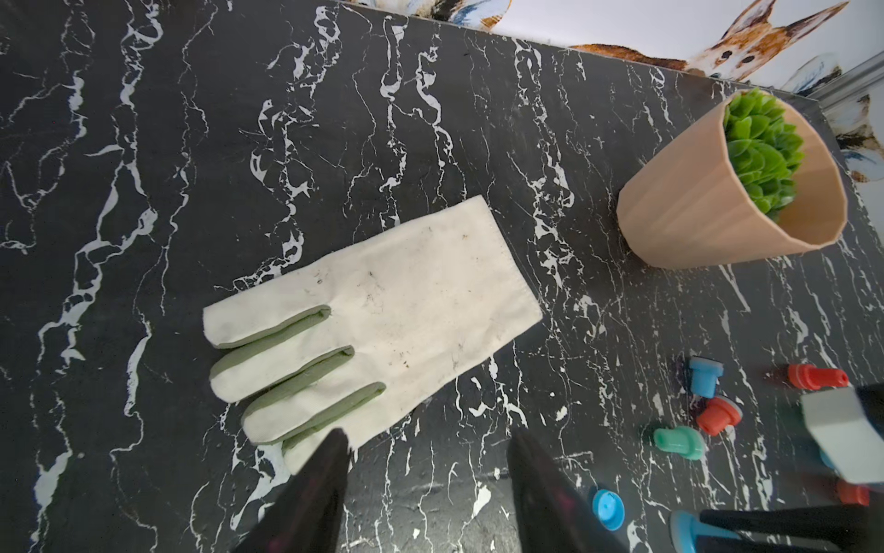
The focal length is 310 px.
Query: Is the white glove at pixel column 382, row 306 too wide to be grasped by fingers that can open only to 20 cm?
Result: no
Query: Horizontal direction for moving the potted plant at pixel column 732, row 192 to the white glove at pixel column 382, row 306? (left/right)
Result: left
Query: On screen, must the white glove at pixel column 382, row 306 move down or up to reach the potted plant at pixel column 732, row 192?
Result: up
